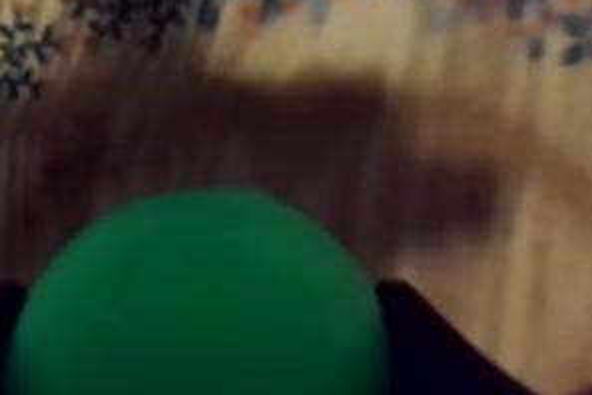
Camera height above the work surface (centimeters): 18.2
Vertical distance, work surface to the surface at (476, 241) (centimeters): 0.0
